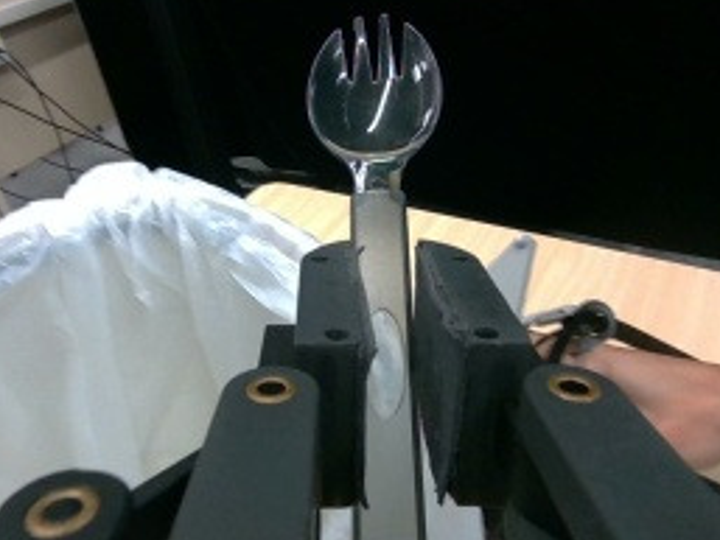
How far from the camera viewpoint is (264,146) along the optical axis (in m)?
1.63

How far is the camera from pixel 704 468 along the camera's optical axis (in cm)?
29.2

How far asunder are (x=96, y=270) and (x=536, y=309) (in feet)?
1.22

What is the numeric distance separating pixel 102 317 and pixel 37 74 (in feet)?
6.72

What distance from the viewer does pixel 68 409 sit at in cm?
24.5

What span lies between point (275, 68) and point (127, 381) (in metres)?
1.32

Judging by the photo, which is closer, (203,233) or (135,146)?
(203,233)

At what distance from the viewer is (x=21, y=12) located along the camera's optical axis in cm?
181.8

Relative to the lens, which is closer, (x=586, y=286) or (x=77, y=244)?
(x=77, y=244)

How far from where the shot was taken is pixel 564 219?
4.098 ft

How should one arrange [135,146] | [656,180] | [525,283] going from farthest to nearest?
[135,146], [656,180], [525,283]

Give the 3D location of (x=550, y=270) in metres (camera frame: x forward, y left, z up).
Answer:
(0.545, -0.168, 0.000)

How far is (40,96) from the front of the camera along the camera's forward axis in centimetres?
194.0

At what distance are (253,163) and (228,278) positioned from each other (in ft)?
4.99

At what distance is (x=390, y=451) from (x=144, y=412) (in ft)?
0.65

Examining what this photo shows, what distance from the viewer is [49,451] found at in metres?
0.25

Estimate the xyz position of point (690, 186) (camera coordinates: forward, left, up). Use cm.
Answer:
(107.3, -57.5, 14.7)

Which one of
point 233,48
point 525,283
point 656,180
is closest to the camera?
point 525,283

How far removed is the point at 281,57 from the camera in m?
1.42

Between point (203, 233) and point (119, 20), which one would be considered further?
point (119, 20)

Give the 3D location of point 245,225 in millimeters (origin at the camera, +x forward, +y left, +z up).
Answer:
(211, 40, 16)

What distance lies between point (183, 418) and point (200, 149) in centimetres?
153.3

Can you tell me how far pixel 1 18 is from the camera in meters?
1.78
